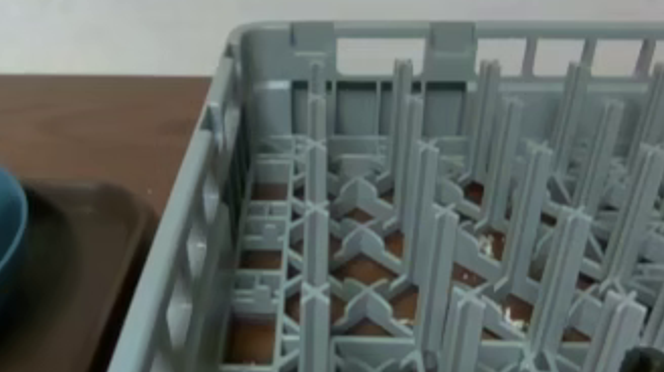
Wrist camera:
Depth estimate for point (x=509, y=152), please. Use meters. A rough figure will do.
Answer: 0.42 m from the camera.
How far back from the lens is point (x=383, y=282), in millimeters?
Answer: Depth: 360 mm.
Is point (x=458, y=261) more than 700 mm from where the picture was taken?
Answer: no
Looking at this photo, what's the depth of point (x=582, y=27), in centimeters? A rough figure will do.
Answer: Somewhere near 45 cm.
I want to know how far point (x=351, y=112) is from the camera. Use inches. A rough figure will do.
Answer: 19 in.
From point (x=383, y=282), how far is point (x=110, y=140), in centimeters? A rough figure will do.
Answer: Close to 27 cm.
